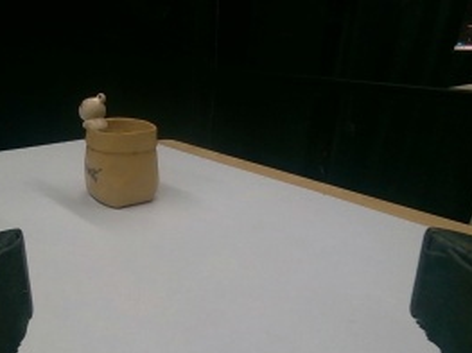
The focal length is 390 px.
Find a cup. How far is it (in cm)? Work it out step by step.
Pixel: (119, 154)
Endpoints: (85, 163), (157, 163)
Size in the image = 157 − 85 = 72 px
Real size ≈ 7.3 cm
Depth = focal length × real size / size in the image = 390 × 7.3 / 72 = 39.5 cm
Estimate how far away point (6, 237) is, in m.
0.085
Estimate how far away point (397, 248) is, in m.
0.338
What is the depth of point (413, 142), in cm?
151.5
